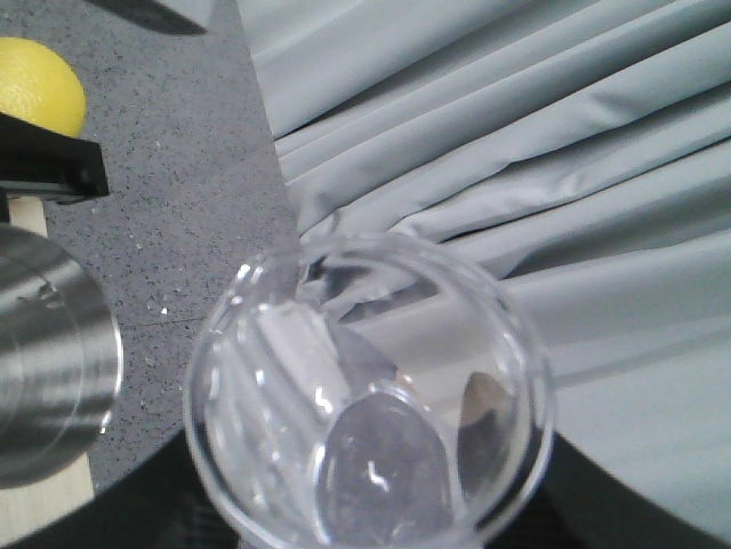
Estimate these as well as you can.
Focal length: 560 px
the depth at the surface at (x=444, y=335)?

About 0.122 metres

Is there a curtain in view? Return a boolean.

True

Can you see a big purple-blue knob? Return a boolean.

False

